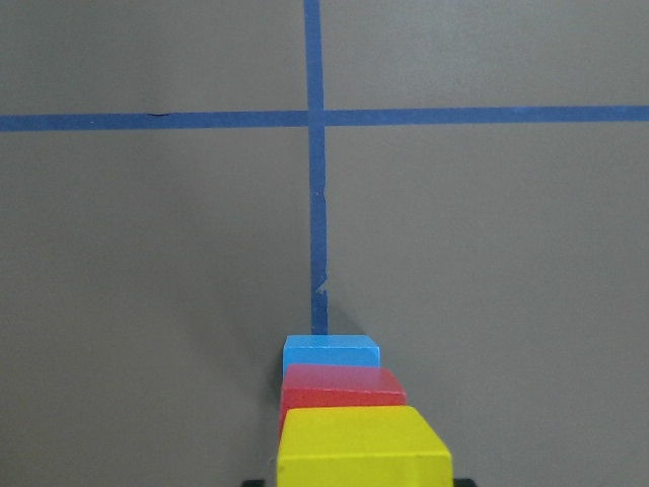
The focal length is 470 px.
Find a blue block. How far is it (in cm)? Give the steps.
Location: (359, 350)
Opposite edges: (283, 354), (379, 348)
Span in the image = sqrt((379 - 283)**2 + (354 - 348)**2) = 96 px
Physical span ~ 4.7 cm
Distance from the camera = focal length * physical span / span in the image = 470 * 4.7 / 96 = 23.0 cm
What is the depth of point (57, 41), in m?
0.284
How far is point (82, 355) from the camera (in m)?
0.276
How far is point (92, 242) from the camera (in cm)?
28.0
